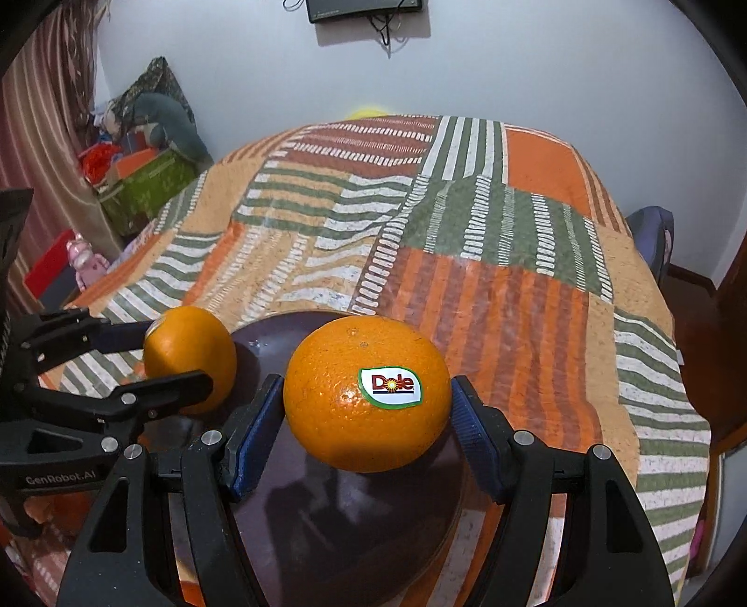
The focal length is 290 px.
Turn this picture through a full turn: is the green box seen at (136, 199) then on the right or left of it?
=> left
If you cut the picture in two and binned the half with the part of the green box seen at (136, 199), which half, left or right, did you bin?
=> left
